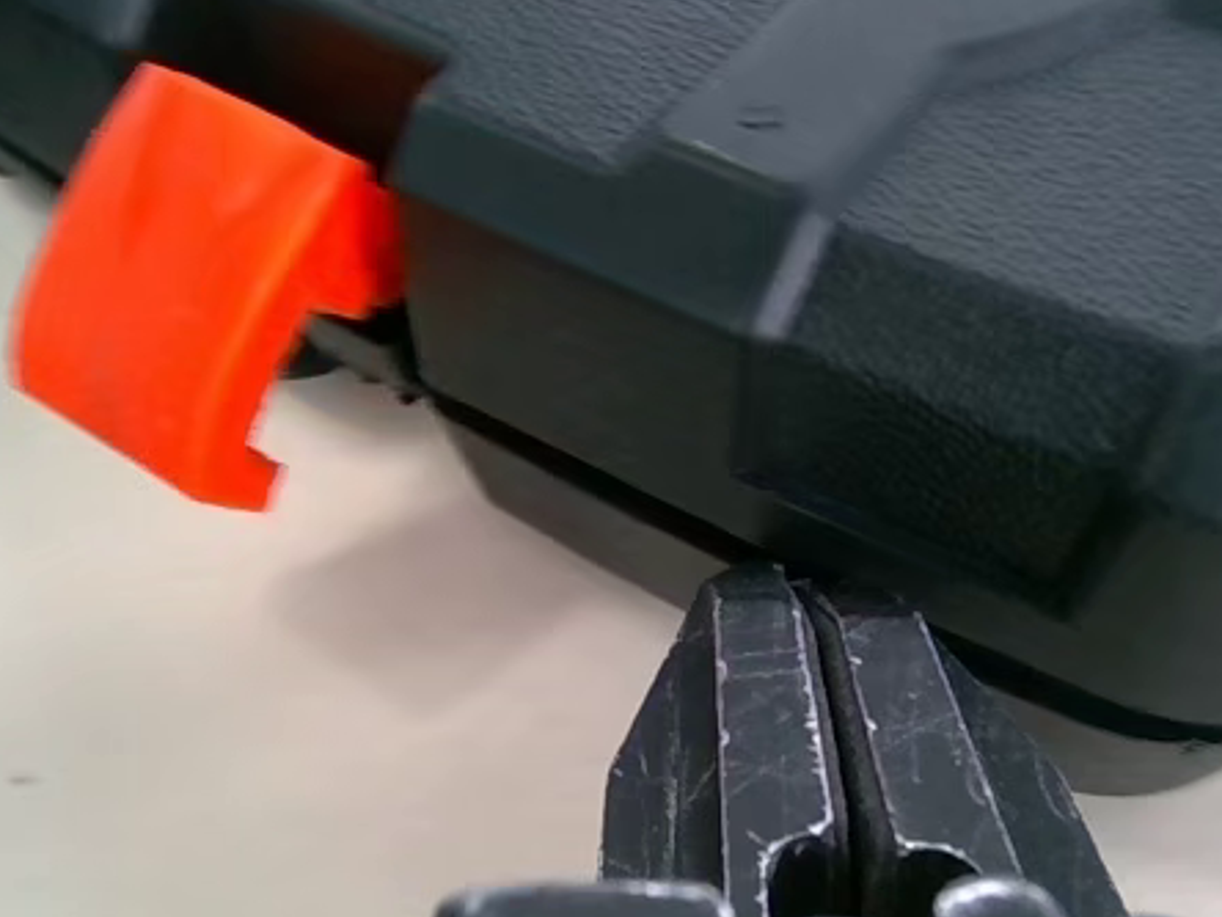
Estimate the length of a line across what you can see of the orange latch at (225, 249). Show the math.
Physical size ≈ 3.6 cm
Edge pixels: (107, 440), (301, 129)
Apparent size = sqrt((301 - 107)^2 + (440 - 129)^2) = 367 px
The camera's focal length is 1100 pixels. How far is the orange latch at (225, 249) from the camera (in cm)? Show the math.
Depth = focal length * physical size / apparent size = 1100 * 3.6 / 367 = 10.8 cm
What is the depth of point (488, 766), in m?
0.129
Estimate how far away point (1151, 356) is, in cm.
7.5
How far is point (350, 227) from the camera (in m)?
0.101
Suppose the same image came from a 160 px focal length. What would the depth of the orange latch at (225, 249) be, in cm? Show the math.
Depth = focal length * physical size / apparent size = 160 * 3.6 / 367 = 1.6 cm
